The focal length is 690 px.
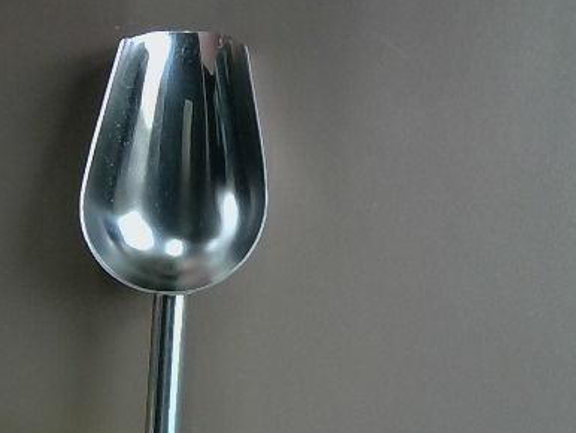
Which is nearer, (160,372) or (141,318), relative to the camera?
(160,372)

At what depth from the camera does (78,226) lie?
1.300ft

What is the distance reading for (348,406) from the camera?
39.7 centimetres

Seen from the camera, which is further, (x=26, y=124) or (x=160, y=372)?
(x=26, y=124)

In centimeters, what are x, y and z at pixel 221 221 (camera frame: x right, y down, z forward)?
(-3.6, 0.3, 37.3)

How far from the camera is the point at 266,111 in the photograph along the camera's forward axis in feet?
1.29

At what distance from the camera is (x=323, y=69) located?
1.282 feet

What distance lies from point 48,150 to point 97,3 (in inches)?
3.46

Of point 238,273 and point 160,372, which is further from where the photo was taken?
point 238,273

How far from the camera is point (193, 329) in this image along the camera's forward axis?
39.8 centimetres

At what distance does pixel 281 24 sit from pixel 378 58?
0.189 feet

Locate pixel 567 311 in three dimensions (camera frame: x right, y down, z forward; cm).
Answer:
(15.7, 5.3, 39.3)

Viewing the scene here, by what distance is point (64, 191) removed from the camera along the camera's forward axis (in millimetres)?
396

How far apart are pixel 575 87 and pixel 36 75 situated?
30.3 centimetres

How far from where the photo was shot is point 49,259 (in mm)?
397

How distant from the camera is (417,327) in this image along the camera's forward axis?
39.5 centimetres

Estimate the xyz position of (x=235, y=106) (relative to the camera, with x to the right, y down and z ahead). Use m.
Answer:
(-0.028, -0.059, 0.370)

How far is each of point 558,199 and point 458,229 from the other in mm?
57

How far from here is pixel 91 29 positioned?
0.39m

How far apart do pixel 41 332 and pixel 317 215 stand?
0.18m

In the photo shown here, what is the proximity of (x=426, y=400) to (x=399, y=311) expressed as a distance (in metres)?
0.05
